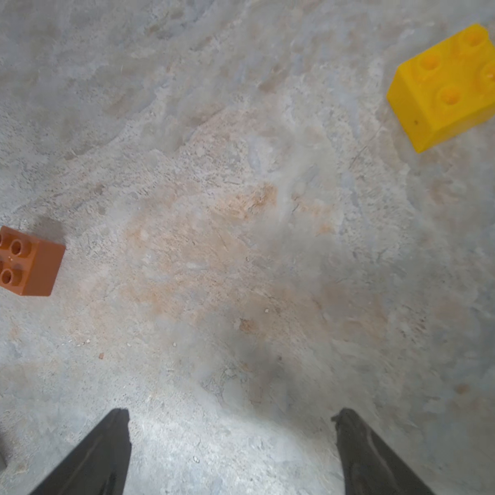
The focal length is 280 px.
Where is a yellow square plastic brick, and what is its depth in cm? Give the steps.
Position in the image: (451, 86)
Endpoints: (430, 48), (473, 126)
Apparent span = √((473 − 430)² + (126 − 48)²) = 89 px
Actual span ≈ 3.5 cm
Distance from the camera = focal length × actual span ÷ apparent span = 280 × 3.5 ÷ 89 = 11.0 cm
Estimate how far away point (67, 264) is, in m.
0.18
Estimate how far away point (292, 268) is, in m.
0.14
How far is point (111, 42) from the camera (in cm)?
18.9
